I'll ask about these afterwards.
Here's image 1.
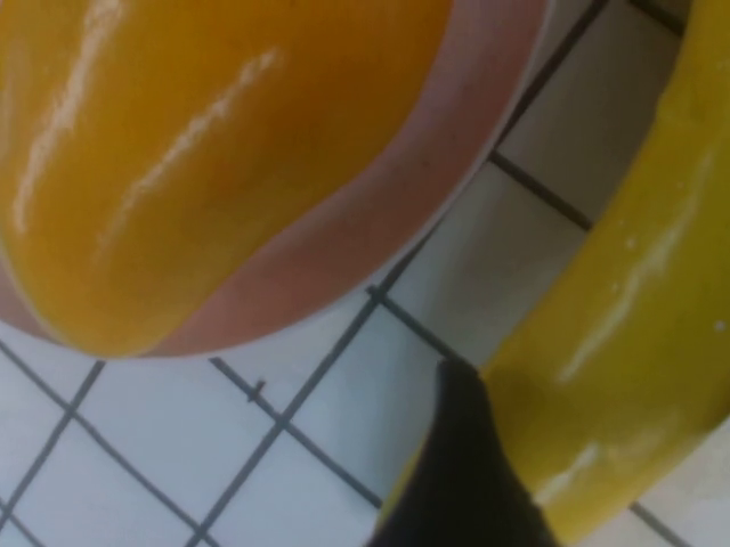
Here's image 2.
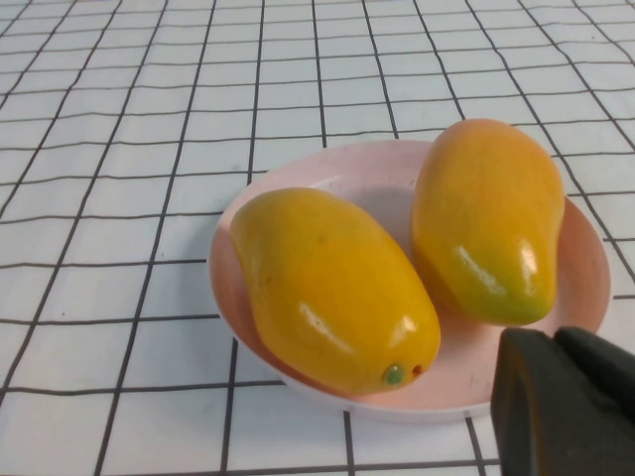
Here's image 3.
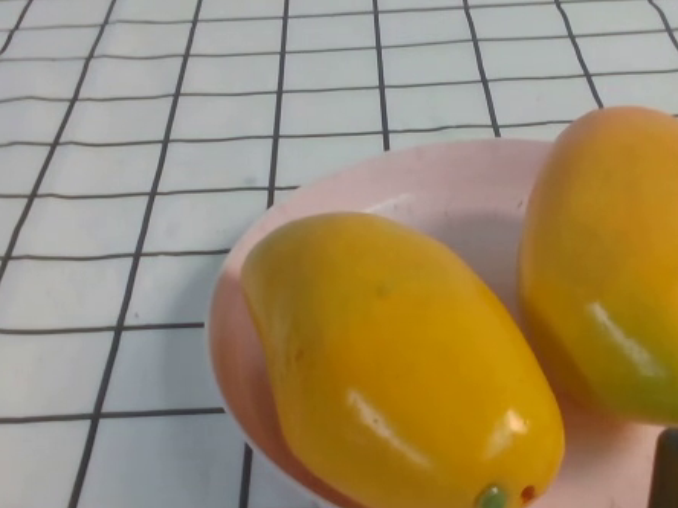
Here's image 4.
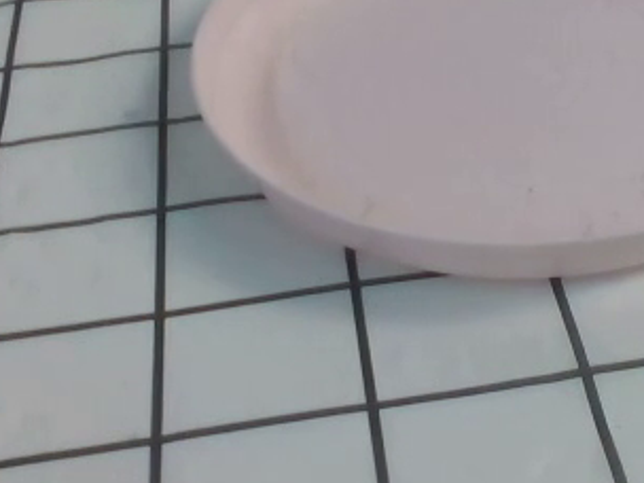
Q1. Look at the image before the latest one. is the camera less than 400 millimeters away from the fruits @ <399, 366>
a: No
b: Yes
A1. b: Yes

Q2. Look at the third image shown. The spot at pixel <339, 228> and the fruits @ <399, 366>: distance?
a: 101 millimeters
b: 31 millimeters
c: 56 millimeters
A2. c: 56 millimeters

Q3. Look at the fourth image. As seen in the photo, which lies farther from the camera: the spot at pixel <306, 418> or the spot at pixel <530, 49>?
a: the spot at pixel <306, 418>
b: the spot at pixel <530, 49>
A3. b: the spot at pixel <530, 49>

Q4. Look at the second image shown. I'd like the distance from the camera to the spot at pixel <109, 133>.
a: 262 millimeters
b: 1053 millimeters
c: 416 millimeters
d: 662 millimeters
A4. c: 416 millimeters

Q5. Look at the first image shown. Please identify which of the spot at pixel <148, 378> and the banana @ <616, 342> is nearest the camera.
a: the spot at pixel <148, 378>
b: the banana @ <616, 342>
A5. b: the banana @ <616, 342>

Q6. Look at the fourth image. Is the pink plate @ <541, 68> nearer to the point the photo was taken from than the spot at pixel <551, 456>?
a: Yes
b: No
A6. b: No

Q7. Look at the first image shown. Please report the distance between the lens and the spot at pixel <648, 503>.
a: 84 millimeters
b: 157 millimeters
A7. b: 157 millimeters

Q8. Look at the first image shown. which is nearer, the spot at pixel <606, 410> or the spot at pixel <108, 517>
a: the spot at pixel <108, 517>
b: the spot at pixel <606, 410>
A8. b: the spot at pixel <606, 410>

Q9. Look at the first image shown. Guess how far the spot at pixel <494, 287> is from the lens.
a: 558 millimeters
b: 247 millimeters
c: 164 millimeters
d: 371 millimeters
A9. c: 164 millimeters

